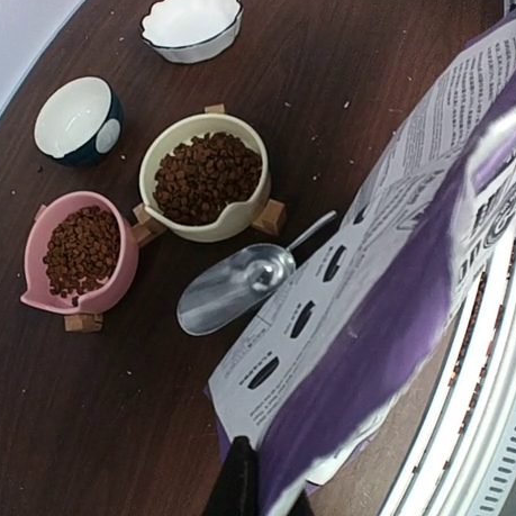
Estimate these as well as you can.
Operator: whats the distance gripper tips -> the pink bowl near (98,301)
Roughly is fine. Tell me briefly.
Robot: The gap is 0.29 m.
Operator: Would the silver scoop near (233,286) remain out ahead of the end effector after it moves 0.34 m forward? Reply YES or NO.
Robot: NO
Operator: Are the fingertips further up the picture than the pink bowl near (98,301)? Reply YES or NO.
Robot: NO.
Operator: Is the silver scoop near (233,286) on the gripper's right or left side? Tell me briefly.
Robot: Easy: left.
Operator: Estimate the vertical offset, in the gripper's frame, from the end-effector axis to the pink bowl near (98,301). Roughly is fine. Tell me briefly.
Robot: It's 0.09 m down.
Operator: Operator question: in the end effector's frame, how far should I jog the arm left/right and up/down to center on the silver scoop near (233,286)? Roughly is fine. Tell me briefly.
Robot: Go 0.02 m left and 0.08 m down.
